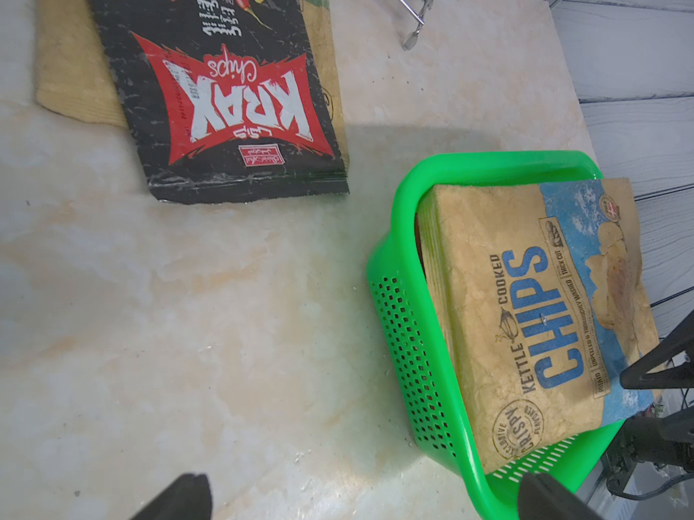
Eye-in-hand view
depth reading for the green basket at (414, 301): 211 mm
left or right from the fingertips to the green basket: Right
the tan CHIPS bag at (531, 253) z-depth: 278 mm
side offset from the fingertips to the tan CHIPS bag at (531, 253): Right 147 mm
